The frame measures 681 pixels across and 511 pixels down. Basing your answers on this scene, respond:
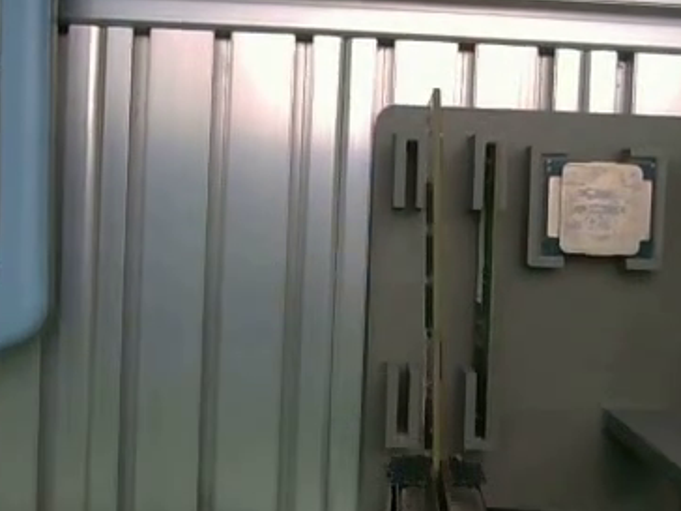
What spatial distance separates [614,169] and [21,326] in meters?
0.278

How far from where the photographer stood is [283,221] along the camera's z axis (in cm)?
36.3

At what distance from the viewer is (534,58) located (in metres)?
0.357

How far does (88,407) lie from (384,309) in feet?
0.501

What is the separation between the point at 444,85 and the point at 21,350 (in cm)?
24.5

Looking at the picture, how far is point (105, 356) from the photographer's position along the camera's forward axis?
0.369 meters

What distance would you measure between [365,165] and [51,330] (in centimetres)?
17.4

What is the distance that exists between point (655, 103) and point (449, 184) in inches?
4.38

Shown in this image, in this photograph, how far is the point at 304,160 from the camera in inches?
14.30

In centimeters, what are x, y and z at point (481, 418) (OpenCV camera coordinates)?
(6.6, 7.5, 34.1)

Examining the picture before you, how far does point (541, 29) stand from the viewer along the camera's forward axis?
1.169 feet

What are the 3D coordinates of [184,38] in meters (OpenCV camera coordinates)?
(-0.076, -0.106, 0.361)

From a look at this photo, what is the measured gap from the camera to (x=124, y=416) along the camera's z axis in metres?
0.370

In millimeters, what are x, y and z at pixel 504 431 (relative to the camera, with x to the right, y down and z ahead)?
(80, 85, 357)

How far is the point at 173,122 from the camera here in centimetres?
36.3

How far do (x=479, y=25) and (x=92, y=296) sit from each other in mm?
232

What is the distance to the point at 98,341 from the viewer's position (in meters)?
0.369

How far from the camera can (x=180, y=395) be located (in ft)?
1.209
